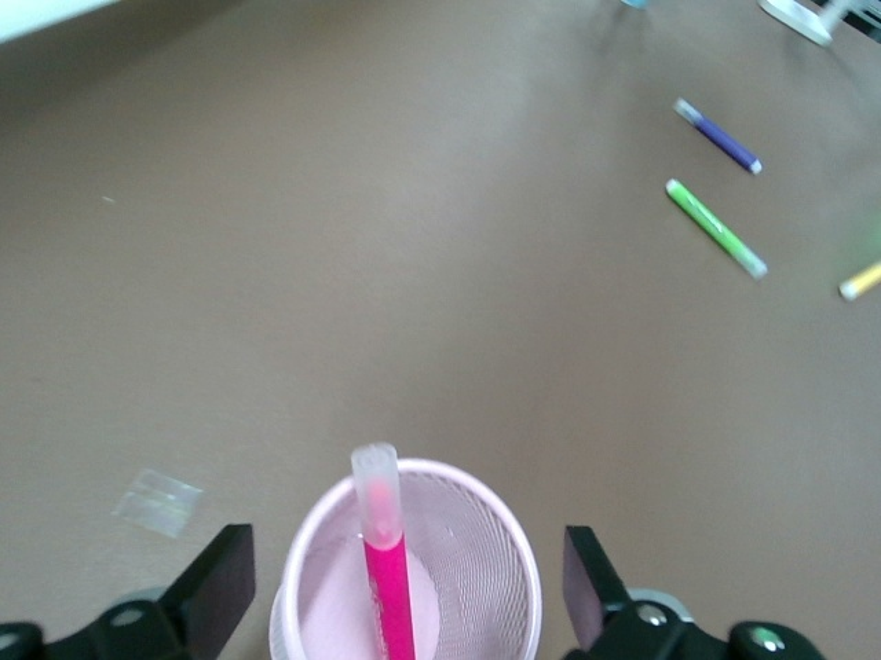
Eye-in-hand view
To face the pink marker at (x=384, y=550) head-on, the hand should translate 1.2 cm left and 2.0 cm down.
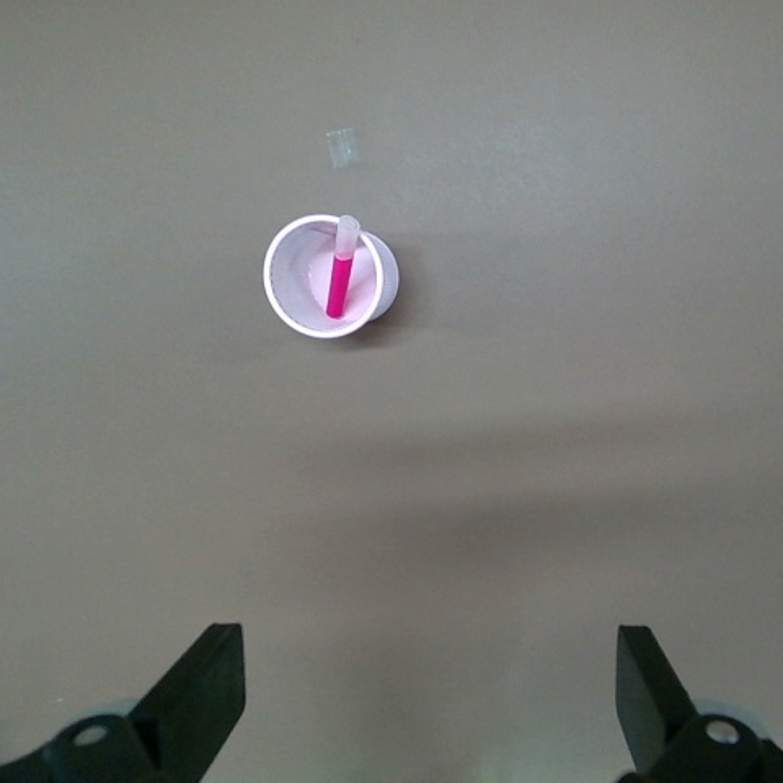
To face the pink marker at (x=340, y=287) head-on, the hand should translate 9.8 cm left and 12.1 cm up.
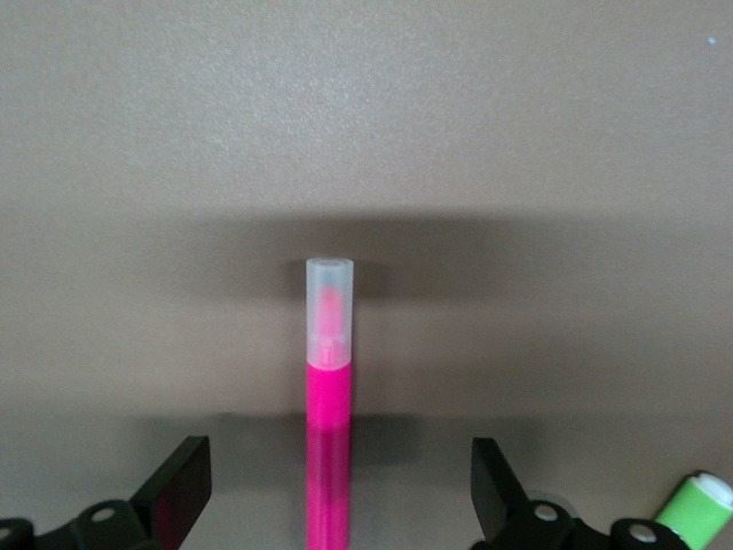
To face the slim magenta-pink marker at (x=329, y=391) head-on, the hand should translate 0.3 cm left and 2.6 cm up.
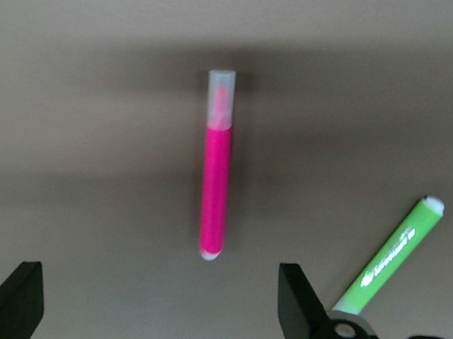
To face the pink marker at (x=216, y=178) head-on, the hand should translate 2.9 cm right and 1.6 cm up.
